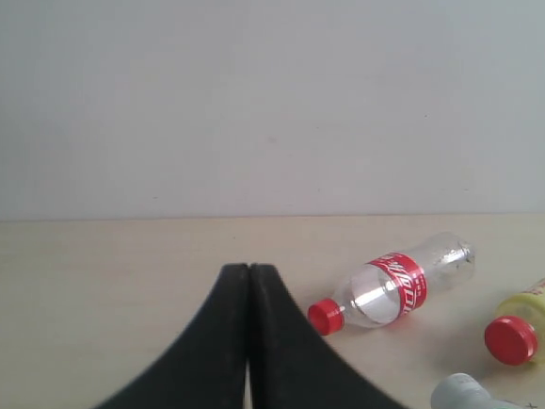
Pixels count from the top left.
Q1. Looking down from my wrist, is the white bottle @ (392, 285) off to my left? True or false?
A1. false

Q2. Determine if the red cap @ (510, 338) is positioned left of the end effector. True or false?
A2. false

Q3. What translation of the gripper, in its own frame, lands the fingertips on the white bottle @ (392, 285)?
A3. 13.9 cm right, 19.0 cm down and 28.9 cm forward

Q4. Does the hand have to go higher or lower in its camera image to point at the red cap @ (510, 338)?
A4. down

